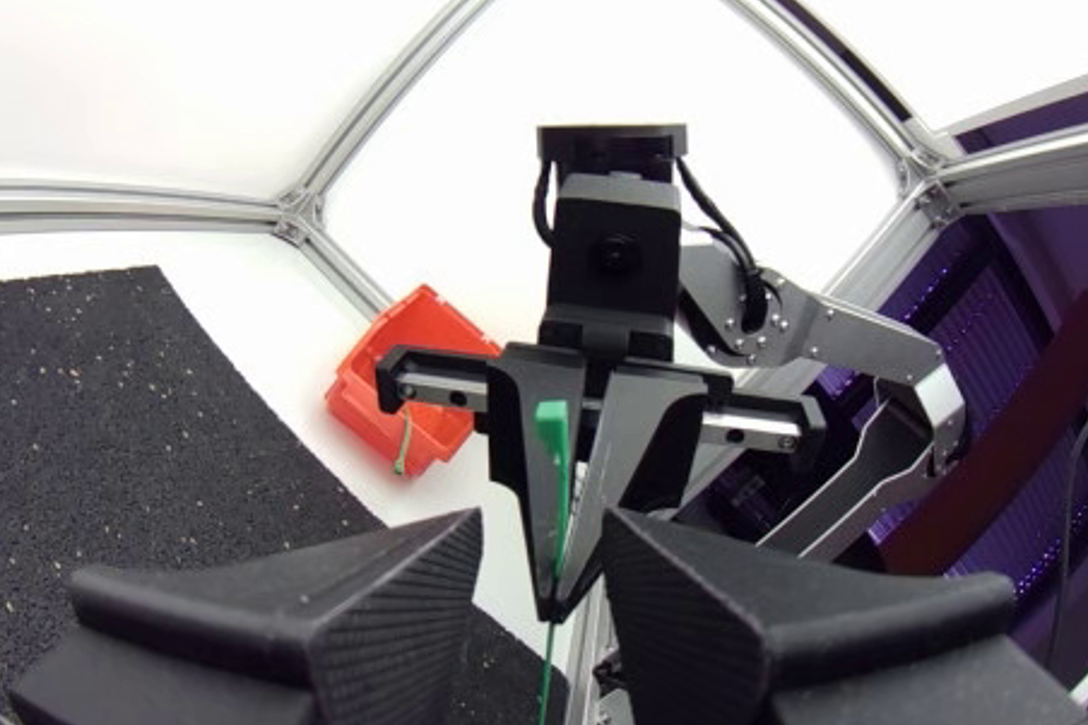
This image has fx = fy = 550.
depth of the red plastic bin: 28 in
